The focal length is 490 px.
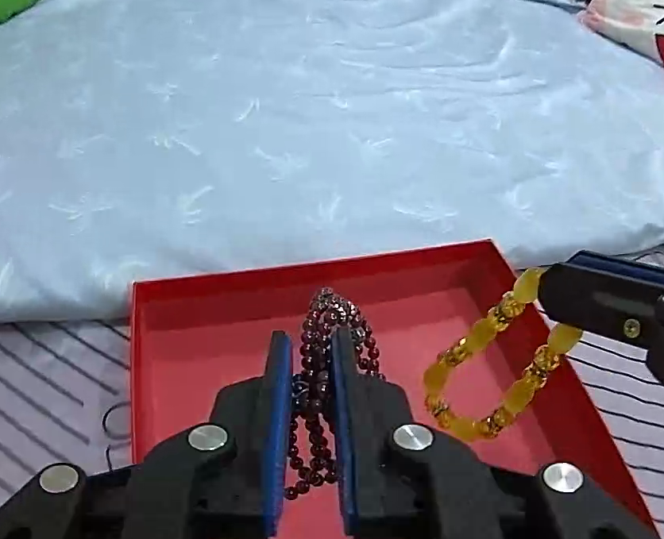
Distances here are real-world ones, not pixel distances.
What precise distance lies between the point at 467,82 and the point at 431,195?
0.245m

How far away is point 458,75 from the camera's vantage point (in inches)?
21.83

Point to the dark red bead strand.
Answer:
[327,317]

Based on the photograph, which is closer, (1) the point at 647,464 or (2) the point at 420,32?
(1) the point at 647,464

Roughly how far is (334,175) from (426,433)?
0.324m

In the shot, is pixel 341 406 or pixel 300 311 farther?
pixel 300 311

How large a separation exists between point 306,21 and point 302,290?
0.483 m

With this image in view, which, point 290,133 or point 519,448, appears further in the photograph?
point 290,133

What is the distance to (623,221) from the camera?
39.1 centimetres

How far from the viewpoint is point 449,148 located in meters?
0.433

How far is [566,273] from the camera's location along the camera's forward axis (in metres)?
0.138

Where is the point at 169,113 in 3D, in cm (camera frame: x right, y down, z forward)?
(-15.2, -14.4, 42.2)

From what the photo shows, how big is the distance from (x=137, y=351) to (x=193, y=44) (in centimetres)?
43.3

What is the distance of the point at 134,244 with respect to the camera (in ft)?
1.014

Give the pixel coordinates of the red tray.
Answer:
(563,375)

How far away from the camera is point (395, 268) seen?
1.058 feet

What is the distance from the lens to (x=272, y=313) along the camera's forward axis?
1.049 feet

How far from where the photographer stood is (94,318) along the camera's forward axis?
0.962 feet

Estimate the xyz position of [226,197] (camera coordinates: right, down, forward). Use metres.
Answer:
(-0.078, -0.053, 0.355)
